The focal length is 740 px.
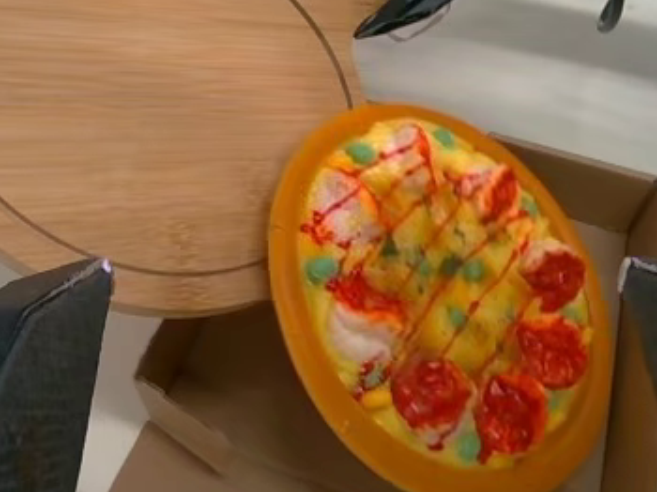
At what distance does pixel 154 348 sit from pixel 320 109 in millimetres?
131

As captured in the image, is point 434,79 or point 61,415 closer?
point 61,415

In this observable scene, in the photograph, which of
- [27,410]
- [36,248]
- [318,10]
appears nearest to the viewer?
[27,410]

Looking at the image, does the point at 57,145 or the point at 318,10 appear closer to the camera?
the point at 57,145

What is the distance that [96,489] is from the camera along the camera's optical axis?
0.941 feet

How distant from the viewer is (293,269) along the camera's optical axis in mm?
278

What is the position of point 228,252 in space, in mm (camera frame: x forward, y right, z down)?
(285, -38, 3)

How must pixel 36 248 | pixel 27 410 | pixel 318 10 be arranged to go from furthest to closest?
pixel 318 10
pixel 36 248
pixel 27 410

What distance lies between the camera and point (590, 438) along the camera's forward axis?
29.8 centimetres

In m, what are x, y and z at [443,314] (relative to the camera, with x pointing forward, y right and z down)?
(0.294, 0.045, 0.027)

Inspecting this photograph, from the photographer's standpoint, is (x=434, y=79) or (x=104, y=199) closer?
(x=104, y=199)

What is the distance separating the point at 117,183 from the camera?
0.267 meters

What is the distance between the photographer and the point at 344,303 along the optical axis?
0.916 ft

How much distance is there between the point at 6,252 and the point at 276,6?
181mm

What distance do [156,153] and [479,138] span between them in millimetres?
144

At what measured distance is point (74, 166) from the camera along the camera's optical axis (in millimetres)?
259

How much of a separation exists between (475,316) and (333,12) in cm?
16.7

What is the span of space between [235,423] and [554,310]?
0.453 ft

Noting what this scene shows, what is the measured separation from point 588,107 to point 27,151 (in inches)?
12.94

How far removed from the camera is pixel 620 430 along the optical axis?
0.304 m

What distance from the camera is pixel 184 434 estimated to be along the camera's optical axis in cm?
29.0

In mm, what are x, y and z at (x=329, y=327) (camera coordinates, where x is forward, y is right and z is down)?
(274, 0, 30)

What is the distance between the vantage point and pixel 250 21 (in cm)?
33.7
